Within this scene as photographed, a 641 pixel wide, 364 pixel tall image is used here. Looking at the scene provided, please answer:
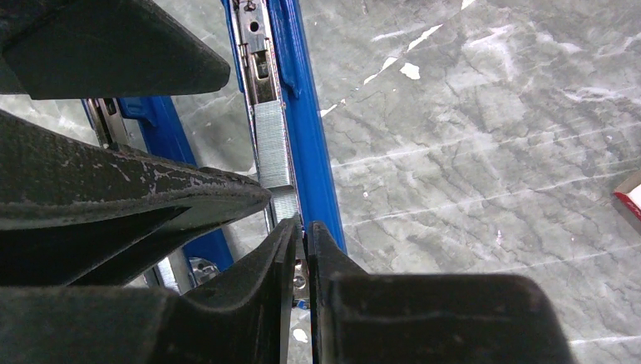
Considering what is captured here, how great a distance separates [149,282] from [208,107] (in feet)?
0.290

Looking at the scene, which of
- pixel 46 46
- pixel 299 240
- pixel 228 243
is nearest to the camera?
pixel 46 46

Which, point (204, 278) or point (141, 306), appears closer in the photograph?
point (141, 306)

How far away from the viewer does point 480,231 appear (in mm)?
167

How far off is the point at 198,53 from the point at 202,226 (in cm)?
6.0

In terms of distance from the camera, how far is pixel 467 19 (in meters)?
0.158

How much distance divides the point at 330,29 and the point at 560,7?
0.098 metres

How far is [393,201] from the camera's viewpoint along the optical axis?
17.2 cm

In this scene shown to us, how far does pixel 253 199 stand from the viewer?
0.375ft

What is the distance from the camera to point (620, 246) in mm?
158

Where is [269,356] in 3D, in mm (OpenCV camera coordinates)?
(-11, 37, 76)

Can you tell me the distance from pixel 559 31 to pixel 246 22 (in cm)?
13.2

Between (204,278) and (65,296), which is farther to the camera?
(204,278)

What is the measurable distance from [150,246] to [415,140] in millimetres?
119

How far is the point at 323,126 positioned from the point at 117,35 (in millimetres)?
93

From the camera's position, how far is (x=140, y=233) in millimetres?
90

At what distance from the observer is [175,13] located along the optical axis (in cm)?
17.9

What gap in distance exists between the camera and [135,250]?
4.12 inches

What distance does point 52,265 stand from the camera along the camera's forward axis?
0.079 m

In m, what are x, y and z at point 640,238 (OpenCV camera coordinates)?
(0.139, 0.025, 0.157)

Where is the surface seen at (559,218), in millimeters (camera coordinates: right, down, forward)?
(107, 16, 161)

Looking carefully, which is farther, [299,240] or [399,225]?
[399,225]

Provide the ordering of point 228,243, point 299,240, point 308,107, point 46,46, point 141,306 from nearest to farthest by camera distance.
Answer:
point 141,306
point 46,46
point 299,240
point 308,107
point 228,243
